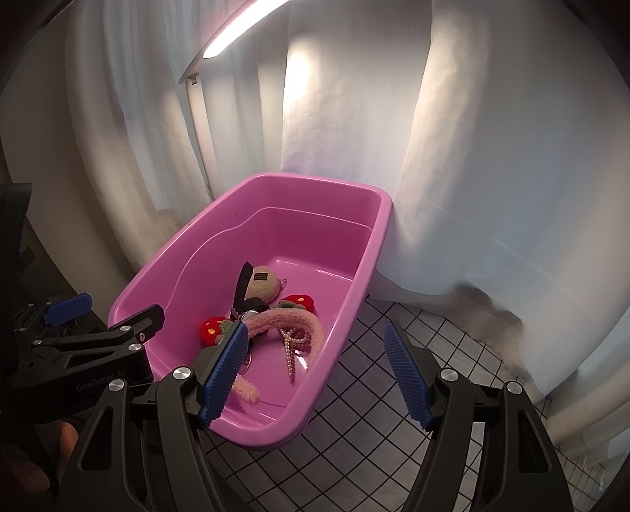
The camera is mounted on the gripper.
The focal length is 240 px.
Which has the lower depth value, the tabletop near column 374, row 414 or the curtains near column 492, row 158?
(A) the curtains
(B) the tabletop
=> (A) the curtains
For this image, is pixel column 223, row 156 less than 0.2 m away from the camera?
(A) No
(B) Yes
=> (A) No
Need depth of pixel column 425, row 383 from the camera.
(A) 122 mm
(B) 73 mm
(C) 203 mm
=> (B) 73 mm
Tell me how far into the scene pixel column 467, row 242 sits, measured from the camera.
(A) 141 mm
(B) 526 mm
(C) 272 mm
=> (C) 272 mm
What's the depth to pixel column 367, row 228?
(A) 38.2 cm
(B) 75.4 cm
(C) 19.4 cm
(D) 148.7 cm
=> (A) 38.2 cm
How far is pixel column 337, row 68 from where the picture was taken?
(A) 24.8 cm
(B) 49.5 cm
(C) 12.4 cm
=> (A) 24.8 cm
